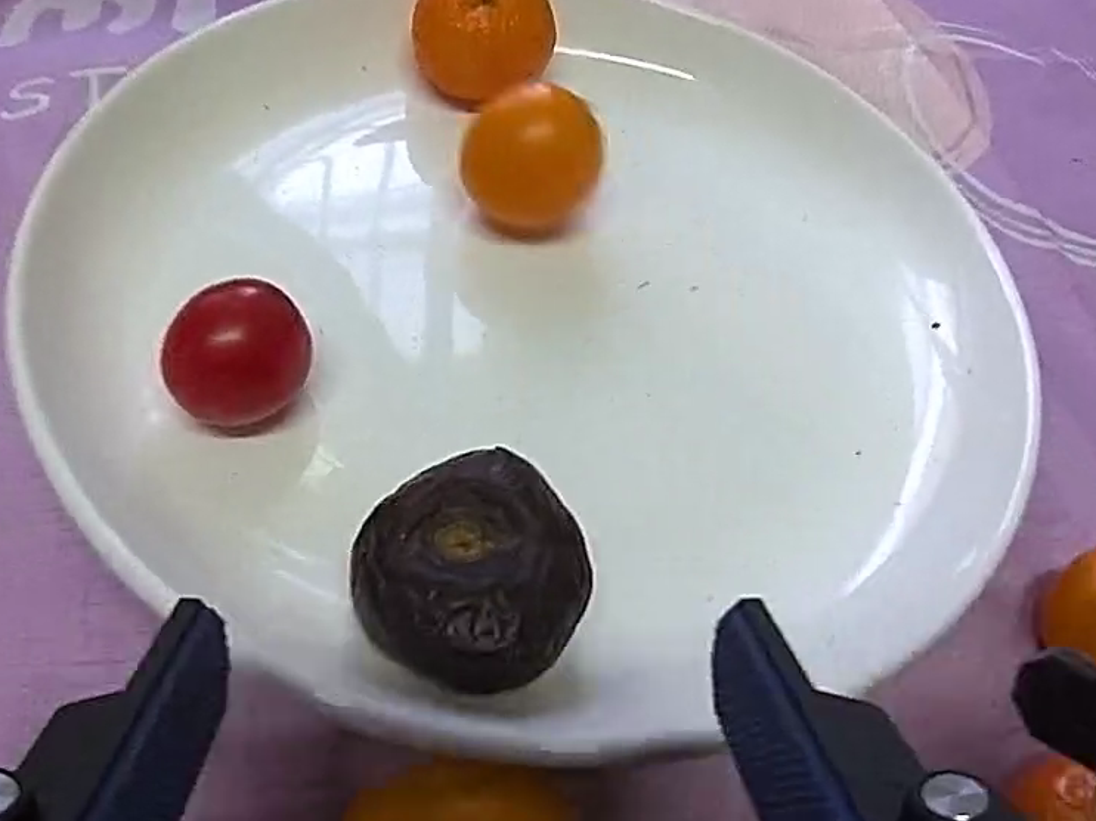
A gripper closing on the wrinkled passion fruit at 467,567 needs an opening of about 1.7 in.
